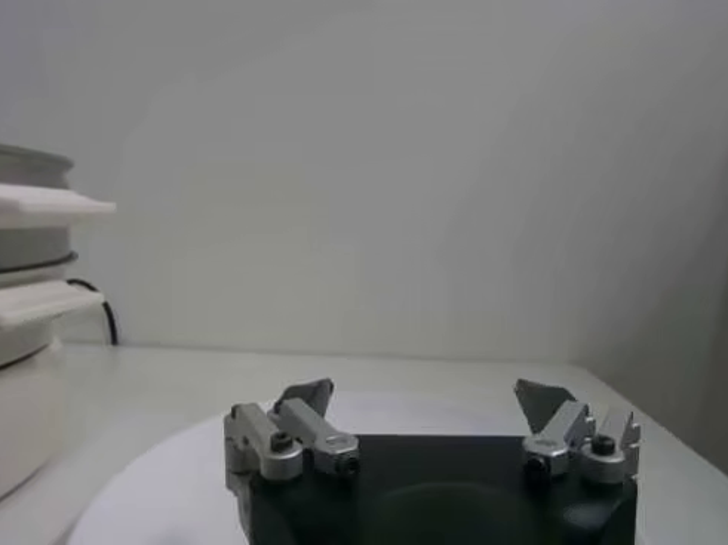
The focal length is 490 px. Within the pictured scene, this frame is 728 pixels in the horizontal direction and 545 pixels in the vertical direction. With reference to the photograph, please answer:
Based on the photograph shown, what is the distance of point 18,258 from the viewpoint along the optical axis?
0.30 m

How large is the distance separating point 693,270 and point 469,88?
0.39 metres

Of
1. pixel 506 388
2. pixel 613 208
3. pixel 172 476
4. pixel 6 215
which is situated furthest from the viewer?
pixel 613 208

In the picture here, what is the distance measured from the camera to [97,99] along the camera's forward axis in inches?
24.56

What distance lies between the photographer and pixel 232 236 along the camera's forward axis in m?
0.63

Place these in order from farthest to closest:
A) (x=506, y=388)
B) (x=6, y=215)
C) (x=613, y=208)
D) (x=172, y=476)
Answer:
(x=613, y=208)
(x=506, y=388)
(x=172, y=476)
(x=6, y=215)

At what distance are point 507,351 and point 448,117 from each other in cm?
31.8

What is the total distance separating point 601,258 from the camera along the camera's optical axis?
624 mm

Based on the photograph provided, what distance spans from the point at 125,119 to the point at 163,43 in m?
0.10

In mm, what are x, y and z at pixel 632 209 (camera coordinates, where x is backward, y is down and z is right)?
(-612, -83, 354)

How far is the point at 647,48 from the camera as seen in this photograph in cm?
57.6

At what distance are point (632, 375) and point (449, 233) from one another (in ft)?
1.08

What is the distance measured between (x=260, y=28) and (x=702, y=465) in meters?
0.65

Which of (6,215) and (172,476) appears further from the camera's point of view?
(172,476)

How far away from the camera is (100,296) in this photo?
333 mm

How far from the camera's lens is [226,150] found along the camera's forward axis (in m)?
0.62

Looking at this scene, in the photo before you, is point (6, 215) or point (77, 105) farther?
point (77, 105)

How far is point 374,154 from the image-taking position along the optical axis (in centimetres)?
61.1

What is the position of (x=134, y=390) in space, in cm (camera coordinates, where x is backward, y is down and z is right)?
(-51.0, 12.0, -23.2)

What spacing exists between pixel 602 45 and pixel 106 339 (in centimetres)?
73.4

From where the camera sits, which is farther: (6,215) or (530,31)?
(530,31)

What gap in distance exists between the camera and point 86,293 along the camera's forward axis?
0.33 m

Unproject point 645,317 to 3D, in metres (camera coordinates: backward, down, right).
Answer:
(-0.636, 0.062, 0.388)
